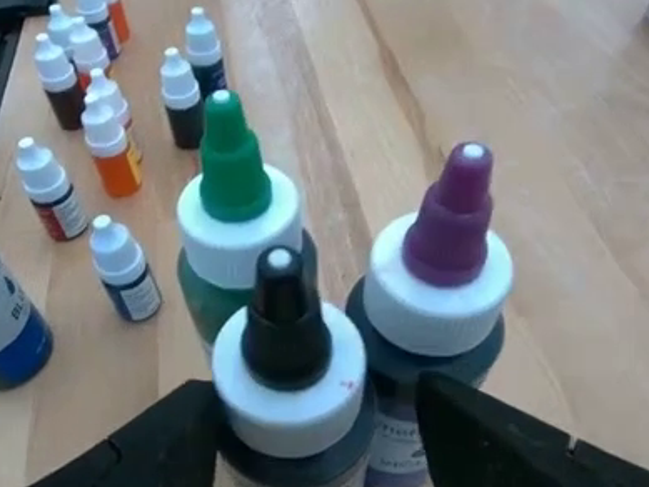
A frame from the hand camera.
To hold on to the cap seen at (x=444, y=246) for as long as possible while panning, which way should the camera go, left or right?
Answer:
right
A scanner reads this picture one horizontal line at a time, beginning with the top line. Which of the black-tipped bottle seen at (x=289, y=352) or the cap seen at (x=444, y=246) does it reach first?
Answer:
the cap
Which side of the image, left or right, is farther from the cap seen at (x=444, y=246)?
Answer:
left
